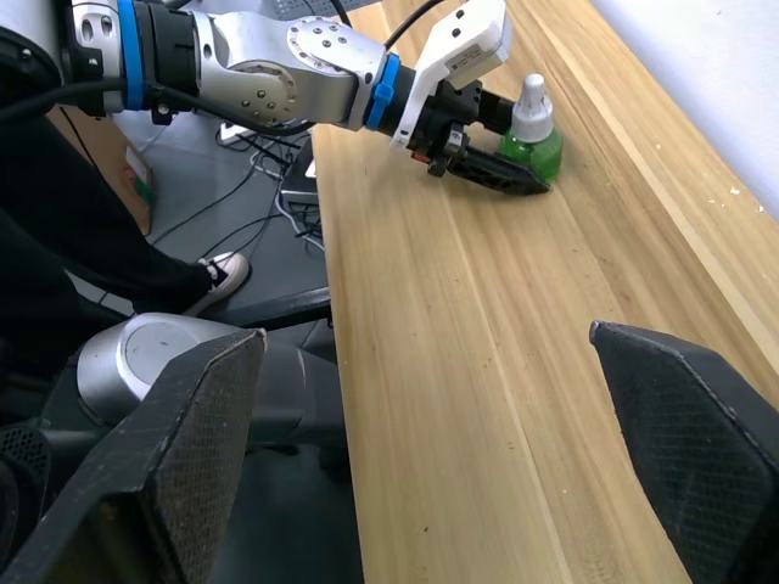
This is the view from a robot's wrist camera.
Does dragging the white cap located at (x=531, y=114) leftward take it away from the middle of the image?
no
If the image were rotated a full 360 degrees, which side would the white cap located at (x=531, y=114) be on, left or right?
right
